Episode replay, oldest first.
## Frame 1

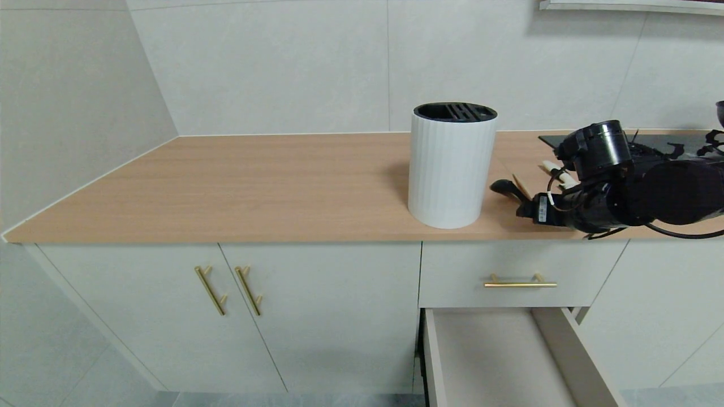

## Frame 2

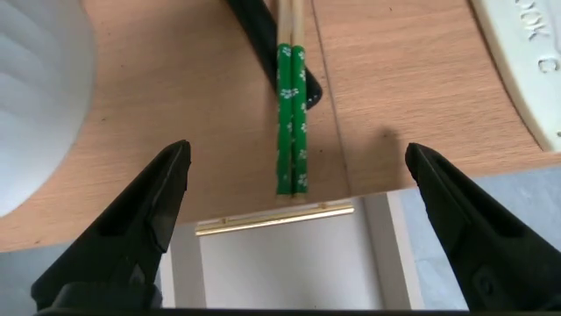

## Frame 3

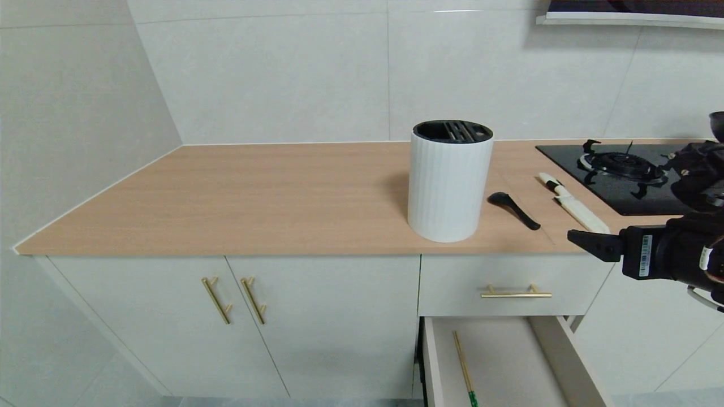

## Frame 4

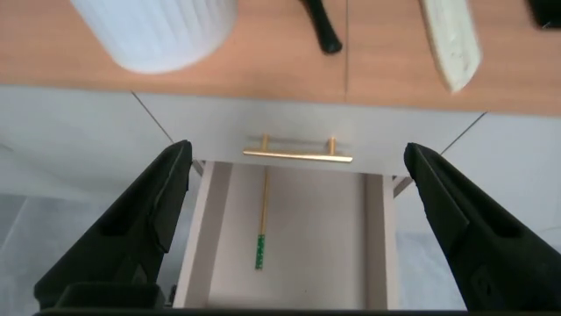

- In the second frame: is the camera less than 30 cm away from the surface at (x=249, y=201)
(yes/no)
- Yes
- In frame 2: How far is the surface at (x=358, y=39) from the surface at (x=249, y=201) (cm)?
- My estimate is 12.0 cm.
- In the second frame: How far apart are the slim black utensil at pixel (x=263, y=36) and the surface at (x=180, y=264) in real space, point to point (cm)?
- I get 36.8 cm.
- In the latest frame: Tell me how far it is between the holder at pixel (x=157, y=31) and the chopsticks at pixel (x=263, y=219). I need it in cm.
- Around 46.0 cm, point to point.
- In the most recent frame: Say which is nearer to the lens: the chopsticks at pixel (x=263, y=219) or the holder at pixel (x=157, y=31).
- The holder is nearer the lens.
